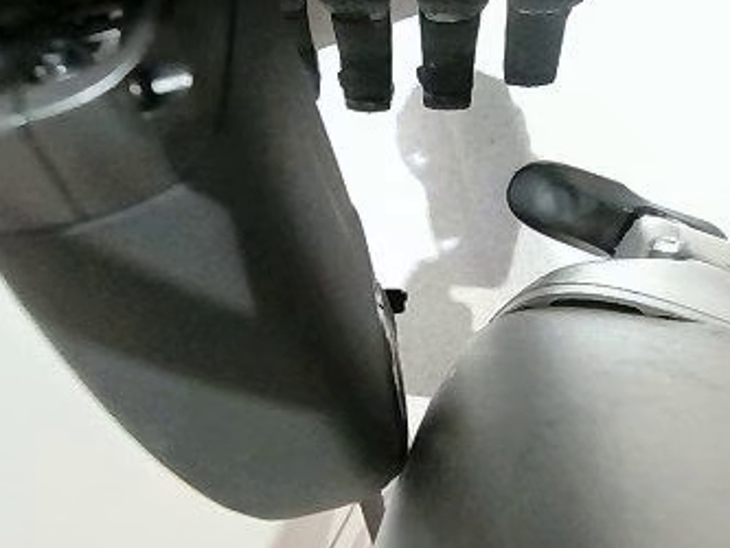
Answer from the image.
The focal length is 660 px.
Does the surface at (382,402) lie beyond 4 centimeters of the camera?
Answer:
yes
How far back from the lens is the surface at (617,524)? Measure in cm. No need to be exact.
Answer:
7 centimeters
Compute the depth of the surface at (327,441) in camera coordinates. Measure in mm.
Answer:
82 millimeters
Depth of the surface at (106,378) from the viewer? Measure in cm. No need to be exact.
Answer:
7 centimeters
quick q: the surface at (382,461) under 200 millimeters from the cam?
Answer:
yes
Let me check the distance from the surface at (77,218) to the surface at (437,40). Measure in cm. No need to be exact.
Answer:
13 centimeters
